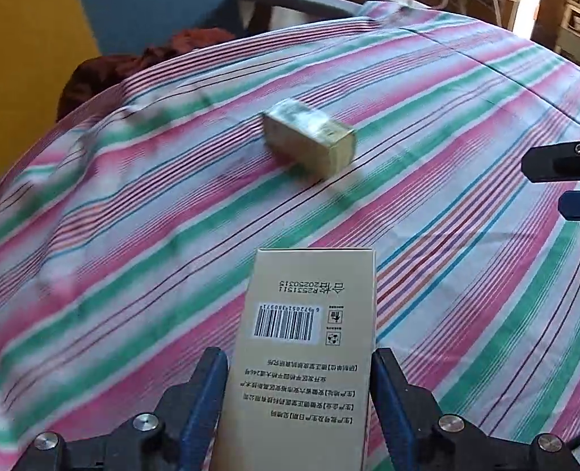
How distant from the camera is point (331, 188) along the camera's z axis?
0.798 feet

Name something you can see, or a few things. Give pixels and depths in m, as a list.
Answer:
- striped cloth (469,263): 0.197 m

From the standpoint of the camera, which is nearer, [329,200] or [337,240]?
[337,240]

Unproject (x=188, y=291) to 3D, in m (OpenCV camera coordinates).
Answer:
(-0.060, 0.033, 0.197)

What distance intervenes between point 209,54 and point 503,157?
1.059 ft

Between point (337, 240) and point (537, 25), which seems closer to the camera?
point (337, 240)

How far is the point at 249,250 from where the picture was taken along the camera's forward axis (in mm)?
214

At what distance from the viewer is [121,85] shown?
0.313 m

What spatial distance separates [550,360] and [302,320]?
15.4 cm

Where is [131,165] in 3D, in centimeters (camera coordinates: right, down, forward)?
(-13.4, -6.1, 27.0)

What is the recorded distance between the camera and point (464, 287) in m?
0.187

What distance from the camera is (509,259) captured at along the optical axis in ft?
0.643

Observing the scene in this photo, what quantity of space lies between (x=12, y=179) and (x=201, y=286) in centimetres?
32.6

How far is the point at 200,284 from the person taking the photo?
7.87 inches

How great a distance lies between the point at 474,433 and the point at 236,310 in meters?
0.145

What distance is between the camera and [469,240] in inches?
8.14

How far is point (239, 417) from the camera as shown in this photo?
96 millimetres
